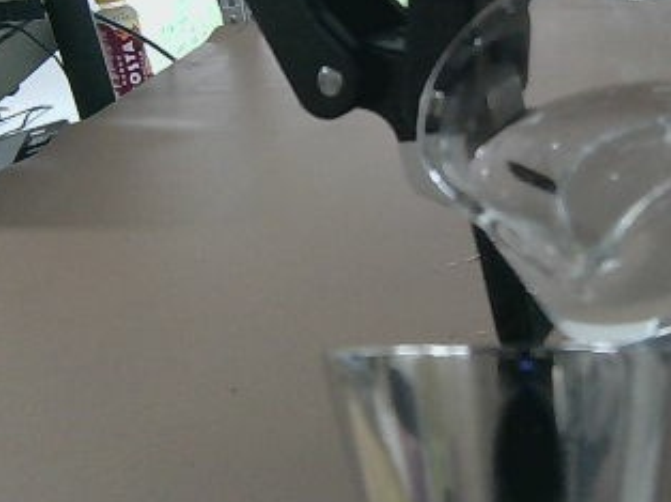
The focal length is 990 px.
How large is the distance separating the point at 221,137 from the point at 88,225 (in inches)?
6.84

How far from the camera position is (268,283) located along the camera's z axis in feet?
2.007

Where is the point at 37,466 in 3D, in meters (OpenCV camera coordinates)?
(-0.137, 0.099, 0.486)

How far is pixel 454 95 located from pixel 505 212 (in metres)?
0.019

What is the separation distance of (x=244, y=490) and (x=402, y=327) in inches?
5.28

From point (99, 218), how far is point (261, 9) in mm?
616

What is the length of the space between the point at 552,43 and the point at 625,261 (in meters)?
0.031

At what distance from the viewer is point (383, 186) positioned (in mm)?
715

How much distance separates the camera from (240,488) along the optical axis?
443mm

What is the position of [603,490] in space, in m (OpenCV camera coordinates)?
(0.027, 0.024, 0.101)

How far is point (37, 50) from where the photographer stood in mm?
1095

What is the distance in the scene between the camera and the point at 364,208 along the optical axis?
26.98 inches

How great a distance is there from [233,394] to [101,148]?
0.457 meters

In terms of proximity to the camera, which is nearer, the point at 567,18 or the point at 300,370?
the point at 567,18

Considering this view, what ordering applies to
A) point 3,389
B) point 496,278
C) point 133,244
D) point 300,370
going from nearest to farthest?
point 496,278 < point 300,370 < point 3,389 < point 133,244

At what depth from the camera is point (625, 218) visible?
12.8cm

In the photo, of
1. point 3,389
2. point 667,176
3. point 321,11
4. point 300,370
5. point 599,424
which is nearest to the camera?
point 599,424

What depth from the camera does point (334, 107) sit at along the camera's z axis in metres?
0.159

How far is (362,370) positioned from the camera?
11.1cm

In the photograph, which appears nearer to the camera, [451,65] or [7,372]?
[451,65]

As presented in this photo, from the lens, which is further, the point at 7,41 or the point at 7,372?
the point at 7,41

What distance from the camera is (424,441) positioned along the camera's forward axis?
10.7 cm

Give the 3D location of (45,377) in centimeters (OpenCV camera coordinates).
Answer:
(-15.3, 6.6, 55.7)
